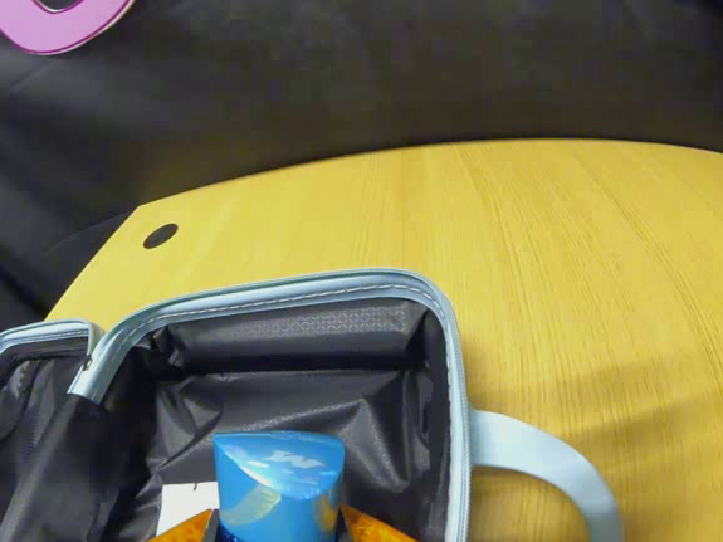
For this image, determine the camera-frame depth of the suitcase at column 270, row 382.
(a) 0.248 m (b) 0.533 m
a
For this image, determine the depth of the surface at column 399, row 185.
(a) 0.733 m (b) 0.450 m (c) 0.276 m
b
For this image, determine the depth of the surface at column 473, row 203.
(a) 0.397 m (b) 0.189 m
a
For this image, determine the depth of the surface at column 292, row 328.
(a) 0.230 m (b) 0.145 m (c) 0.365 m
a
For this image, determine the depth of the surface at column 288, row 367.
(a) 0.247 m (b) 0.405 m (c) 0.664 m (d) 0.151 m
a
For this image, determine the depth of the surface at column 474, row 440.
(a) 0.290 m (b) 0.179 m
b
